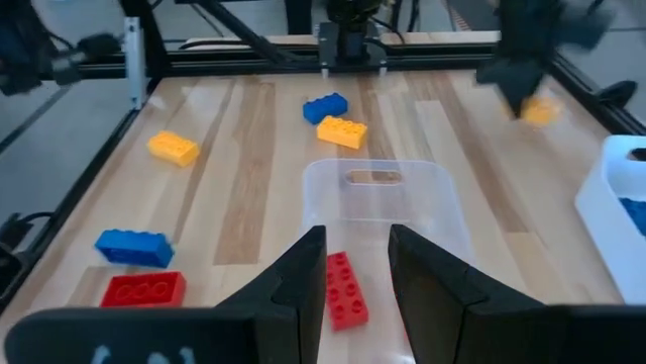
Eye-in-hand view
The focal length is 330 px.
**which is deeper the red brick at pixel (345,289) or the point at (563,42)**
the point at (563,42)

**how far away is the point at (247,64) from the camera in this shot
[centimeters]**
61.0 cm

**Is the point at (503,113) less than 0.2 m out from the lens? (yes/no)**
no

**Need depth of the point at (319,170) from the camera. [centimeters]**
33.0 cm

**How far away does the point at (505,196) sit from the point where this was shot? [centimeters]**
39.3 cm

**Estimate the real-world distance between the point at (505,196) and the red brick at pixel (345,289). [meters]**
0.237 m

